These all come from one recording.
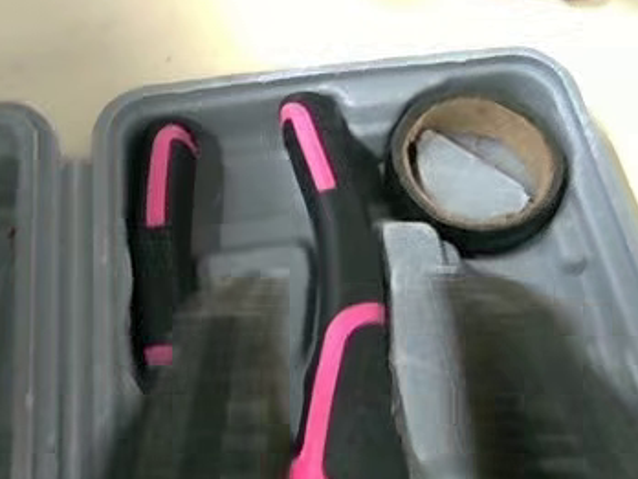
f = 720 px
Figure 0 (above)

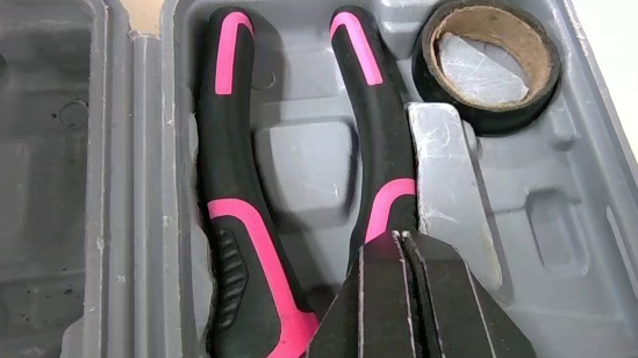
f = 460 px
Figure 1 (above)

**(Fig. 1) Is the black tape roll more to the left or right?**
Right.

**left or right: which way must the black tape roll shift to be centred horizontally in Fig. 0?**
Left.

